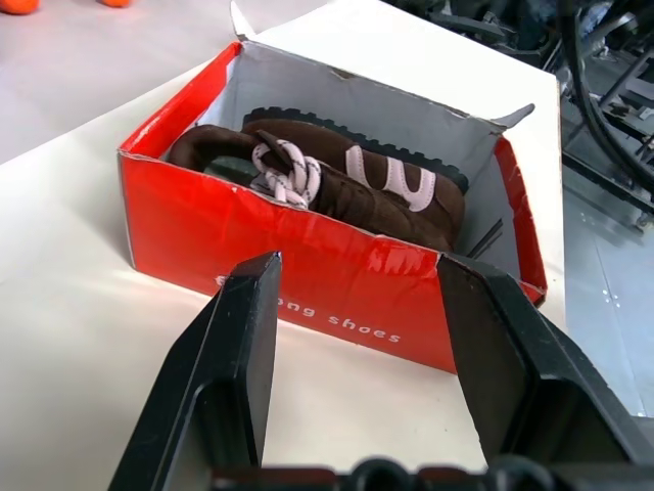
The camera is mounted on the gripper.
[request] Depth to the surface at (x=308, y=243), please. (Unit: cm)
[reply] 17.0
[request] the surface at (x=260, y=270) or the surface at (x=155, y=95) nearer to camera
[reply] surface at (x=260, y=270)
[request] From the surface at (x=260, y=270), how far is the surface at (x=308, y=243)? (Unit: cm)
[reply] 9.0
[request] Which one is closer to the lens, the surface at (x=423, y=228) or the surface at (x=231, y=287), in this image?
[reply] surface at (x=231, y=287)
[request] distance the surface at (x=423, y=228) and the surface at (x=549, y=370)
(Unit: cm)
[reply] 16.5
[request] Compute the depth of the surface at (x=17, y=21) in camera coordinates. (Unit: cm)
[reply] 31.8
[request] Is the surface at (x=549, y=370) nearer than 3cm to the camera or not?
[reply] no
